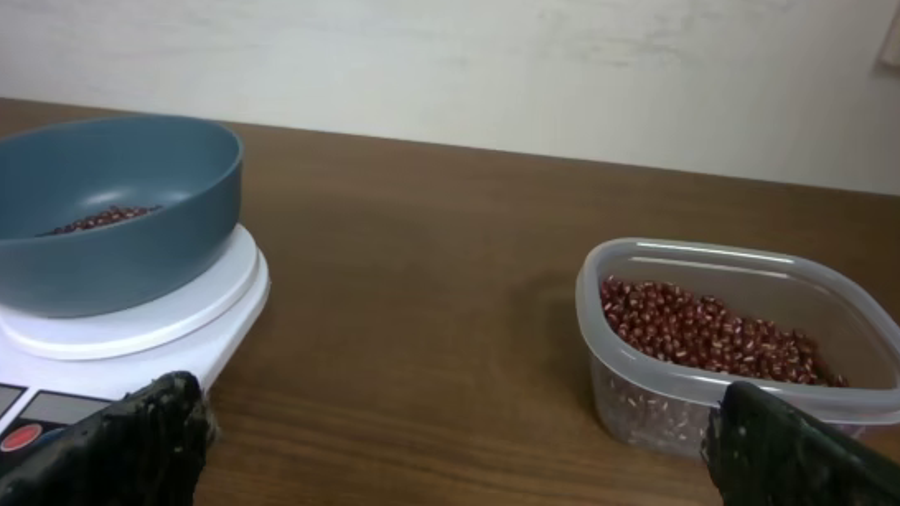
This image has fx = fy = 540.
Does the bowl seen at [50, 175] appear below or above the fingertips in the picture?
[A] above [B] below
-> [A] above
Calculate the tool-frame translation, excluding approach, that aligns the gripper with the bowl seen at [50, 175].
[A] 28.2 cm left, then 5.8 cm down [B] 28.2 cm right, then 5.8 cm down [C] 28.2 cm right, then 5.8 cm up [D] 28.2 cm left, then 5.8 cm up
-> [A] 28.2 cm left, then 5.8 cm down
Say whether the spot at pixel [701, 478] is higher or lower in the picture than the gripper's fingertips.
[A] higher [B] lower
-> [B] lower
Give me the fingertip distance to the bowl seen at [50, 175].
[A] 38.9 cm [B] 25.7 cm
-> [A] 38.9 cm
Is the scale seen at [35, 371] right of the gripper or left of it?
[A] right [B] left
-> [B] left
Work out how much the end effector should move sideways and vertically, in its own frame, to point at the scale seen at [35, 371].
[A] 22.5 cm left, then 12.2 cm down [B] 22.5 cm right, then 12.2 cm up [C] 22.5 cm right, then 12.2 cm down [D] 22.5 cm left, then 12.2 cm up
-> [A] 22.5 cm left, then 12.2 cm down
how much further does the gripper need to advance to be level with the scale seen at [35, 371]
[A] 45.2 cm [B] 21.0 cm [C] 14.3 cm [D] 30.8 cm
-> [C] 14.3 cm
